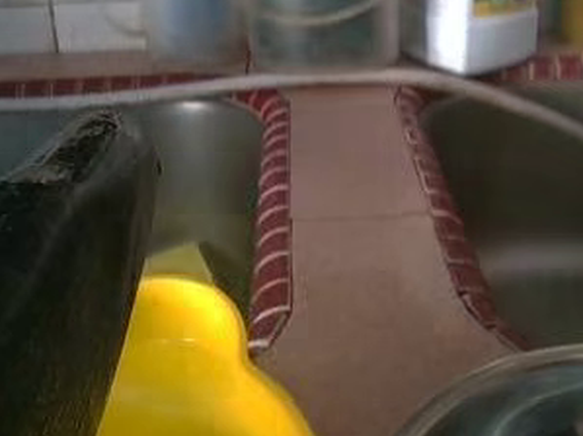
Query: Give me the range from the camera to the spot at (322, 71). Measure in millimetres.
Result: 477 millimetres
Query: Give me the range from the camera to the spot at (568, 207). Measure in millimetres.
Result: 540 millimetres
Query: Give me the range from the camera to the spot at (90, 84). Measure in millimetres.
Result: 521 millimetres
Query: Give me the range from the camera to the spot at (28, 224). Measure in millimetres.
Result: 73 millimetres
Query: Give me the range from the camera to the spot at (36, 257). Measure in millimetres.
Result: 70 millimetres
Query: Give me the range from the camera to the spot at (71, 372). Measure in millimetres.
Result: 77 millimetres
